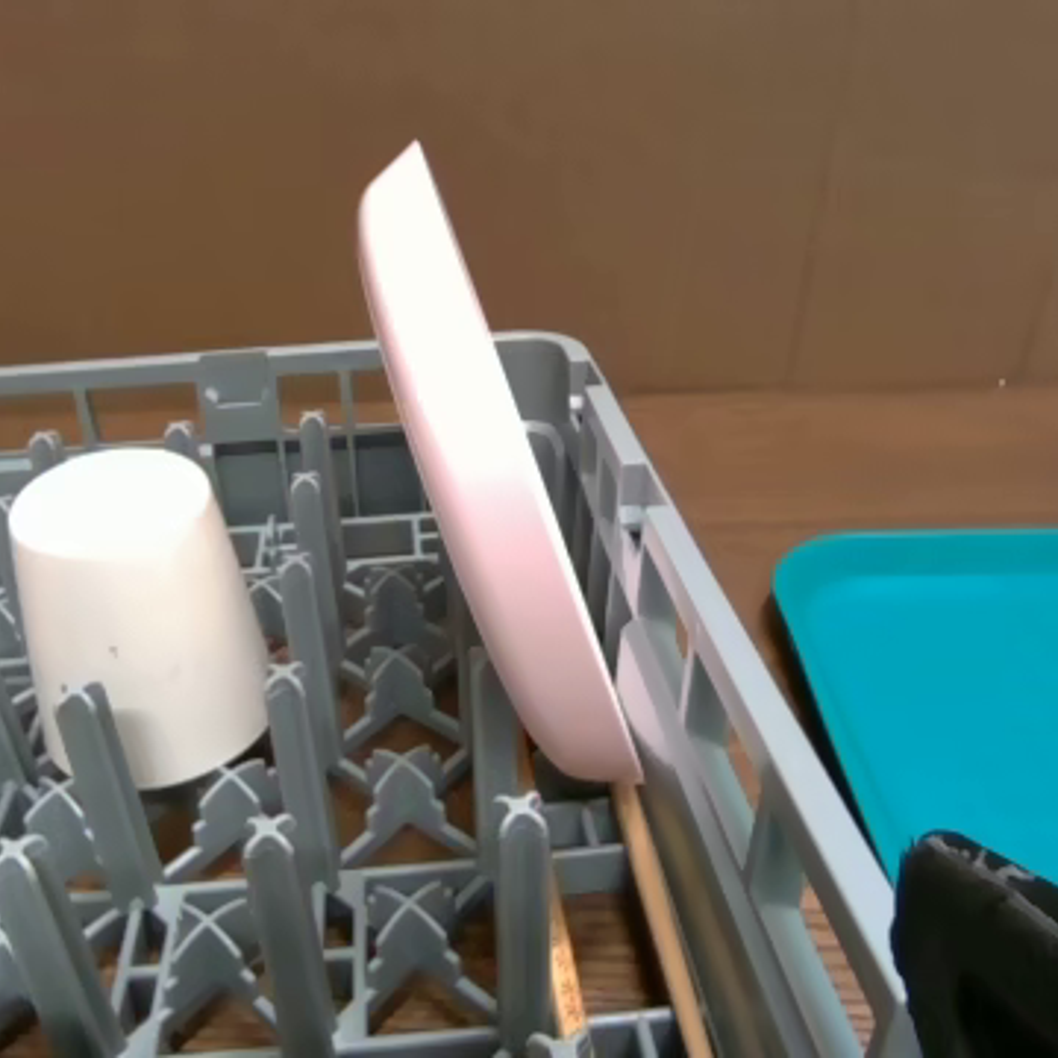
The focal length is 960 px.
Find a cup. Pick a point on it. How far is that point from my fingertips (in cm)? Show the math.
Where the fingertips would meet: pixel (435, 869), depth: about 9.5 cm
Cup: pixel (130, 583), depth: about 25.6 cm
Ahead = object depth - fingertip depth = 25.6 - 9.5 = 16.1 cm
Right of the fingertips: about -8.4 cm
Down from the fingertips: about -2.0 cm
Straight-line distance = sqrt(ahead^2 + right^2 + down^2) = sqrt(16.1^2 + (-8.4)^2 + (-2.0)^2) = 18.3 cm
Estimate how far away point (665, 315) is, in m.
0.58
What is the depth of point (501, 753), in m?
0.25
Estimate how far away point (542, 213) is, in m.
0.55
